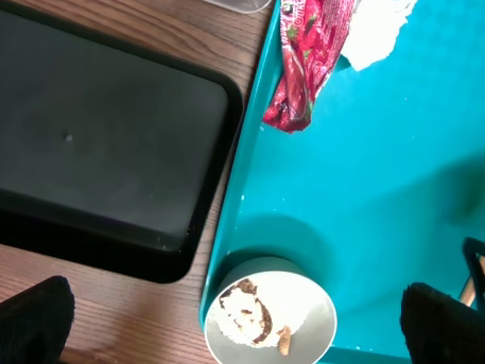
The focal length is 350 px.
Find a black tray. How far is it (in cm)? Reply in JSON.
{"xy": [66, 136], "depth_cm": 29.8}
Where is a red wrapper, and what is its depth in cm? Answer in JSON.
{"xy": [316, 4], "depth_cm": 25.4}
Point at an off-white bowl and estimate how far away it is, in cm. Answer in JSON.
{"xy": [314, 336], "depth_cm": 34.0}
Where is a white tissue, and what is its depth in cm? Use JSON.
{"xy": [382, 12], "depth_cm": 25.1}
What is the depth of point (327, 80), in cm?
27.5
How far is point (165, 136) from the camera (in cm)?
30.3
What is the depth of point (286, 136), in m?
0.310
